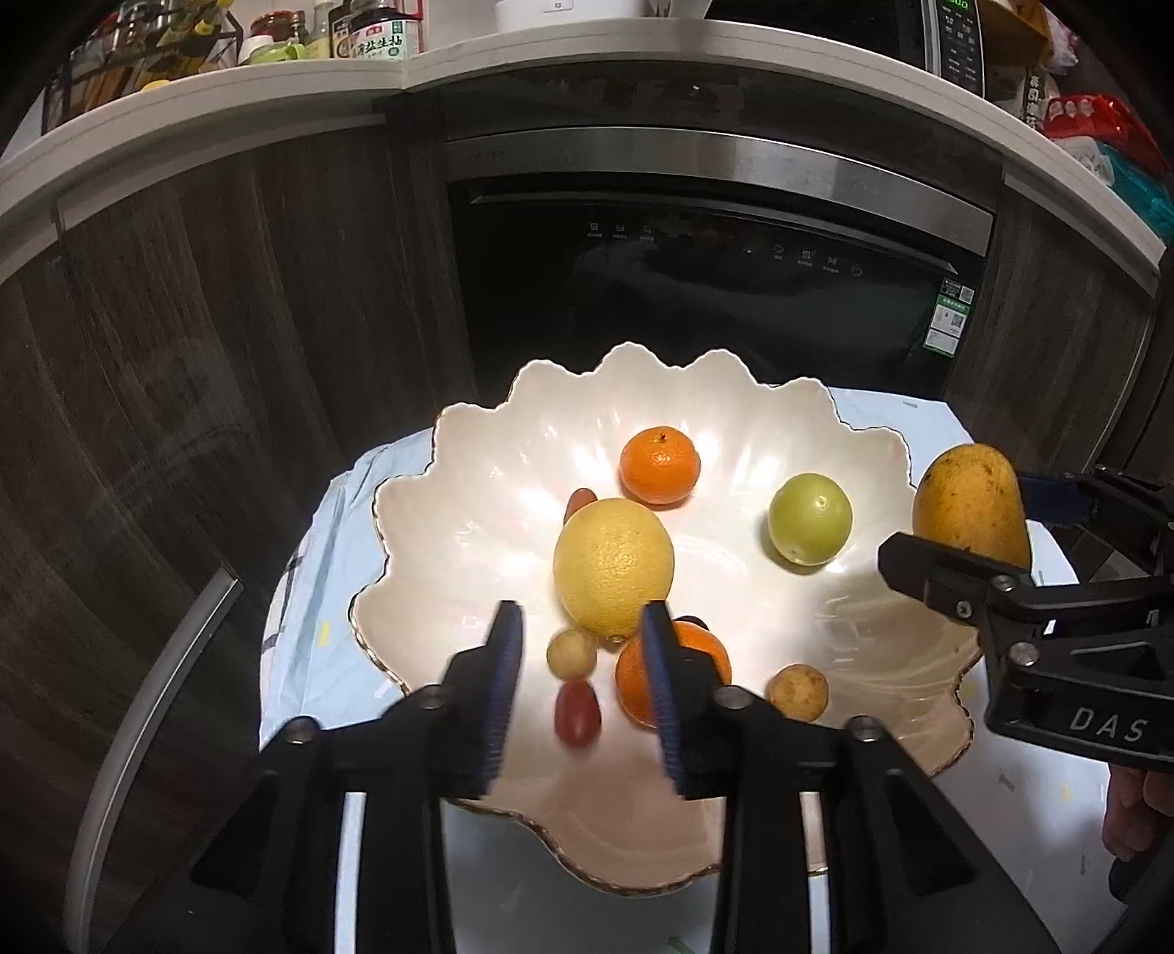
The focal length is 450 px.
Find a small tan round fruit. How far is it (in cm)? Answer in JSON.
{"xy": [571, 652], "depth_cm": 17.8}
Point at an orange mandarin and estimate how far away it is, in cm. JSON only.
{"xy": [634, 684], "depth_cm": 15.5}
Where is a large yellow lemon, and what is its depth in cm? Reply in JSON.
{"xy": [613, 565], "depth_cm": 17.6}
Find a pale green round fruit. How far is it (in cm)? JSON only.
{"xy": [809, 517], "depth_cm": 20.4}
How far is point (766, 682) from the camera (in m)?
0.184
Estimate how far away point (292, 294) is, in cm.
31.2
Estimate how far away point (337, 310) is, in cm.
37.2
